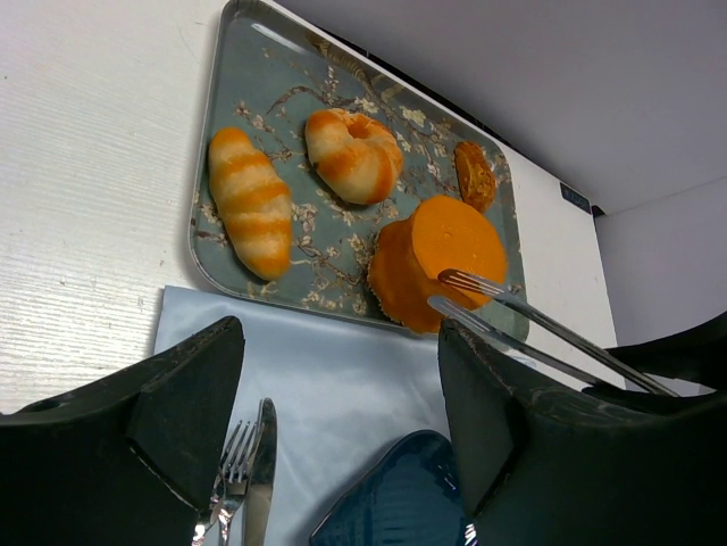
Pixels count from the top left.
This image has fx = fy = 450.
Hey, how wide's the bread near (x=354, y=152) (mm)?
98 millimeters
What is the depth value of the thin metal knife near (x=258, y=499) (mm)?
326 millimeters
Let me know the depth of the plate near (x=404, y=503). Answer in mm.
393 millimeters
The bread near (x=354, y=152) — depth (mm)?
420 millimeters
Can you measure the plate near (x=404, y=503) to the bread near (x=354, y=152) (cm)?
32.1 centimeters
